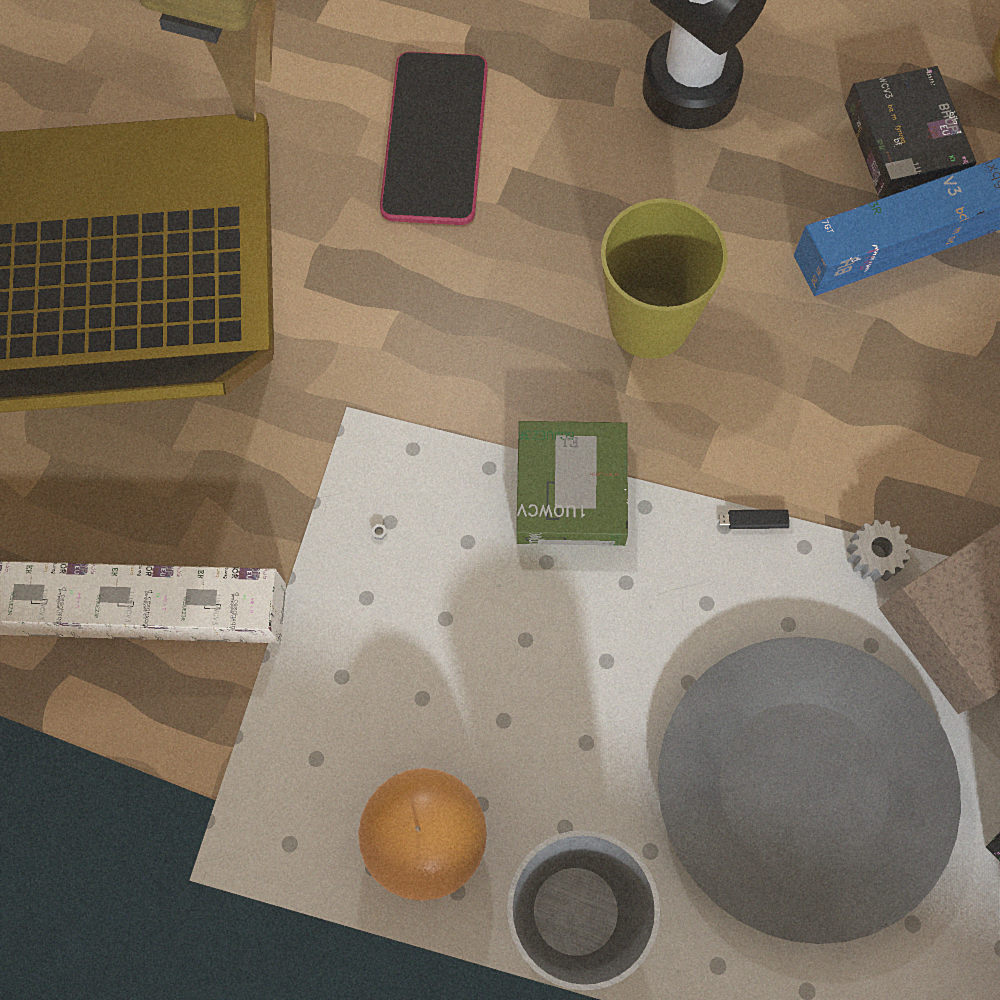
The distance from the camera to the spot at pixel (263, 198) is 974 millimeters.
From the viewpoint of this photo, the box @ (572, 483) is 881 millimeters away.
The Euclidean distance from the cup @ (660, 273) to the box @ (572, 483) measures 176 millimeters.
